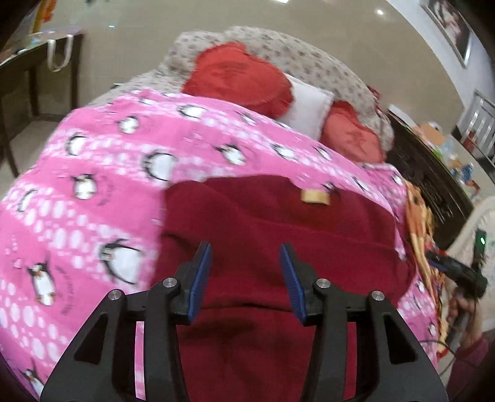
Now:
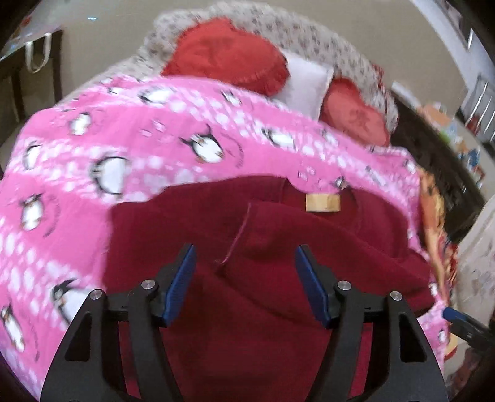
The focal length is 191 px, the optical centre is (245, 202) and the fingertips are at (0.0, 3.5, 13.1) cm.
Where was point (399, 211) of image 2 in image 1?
[381, 211]
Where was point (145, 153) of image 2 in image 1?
[188, 153]
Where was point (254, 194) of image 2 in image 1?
[268, 186]
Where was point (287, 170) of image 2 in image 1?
[290, 174]
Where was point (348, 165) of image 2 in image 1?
[338, 174]
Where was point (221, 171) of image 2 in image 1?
[245, 171]
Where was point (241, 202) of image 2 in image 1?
[259, 191]
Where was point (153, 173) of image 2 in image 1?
[195, 168]
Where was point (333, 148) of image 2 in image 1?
[327, 161]
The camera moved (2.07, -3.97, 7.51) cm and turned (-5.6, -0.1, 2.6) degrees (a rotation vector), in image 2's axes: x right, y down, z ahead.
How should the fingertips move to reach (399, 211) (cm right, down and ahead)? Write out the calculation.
Match in image 1: (381, 211)
Lens distortion: too large to triangulate
Estimated depth: about 20.0 cm
Right of the camera: about 21.3 cm
Down from the camera: about 1.3 cm
From the fingertips = (right, down, depth) - fingertips = (21.3, 1.3, 20.0) - (0.0, 3.5, 13.1) = (21.3, -2.2, 6.9) cm
If I closed now, would that point be between the fingertips? no
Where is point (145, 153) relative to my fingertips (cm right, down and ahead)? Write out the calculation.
Match in image 1: (188, 153)
Lens distortion: too large to triangulate
Estimated depth: about 17.7 cm
Right of the camera: about -10.5 cm
Down from the camera: about -5.2 cm
From the fingertips = (right, down, depth) - fingertips = (-10.5, -5.2, 17.7) - (0.0, 3.5, 13.1) = (-10.5, -8.7, 4.6) cm
If I closed now, would that point be between the fingertips? no
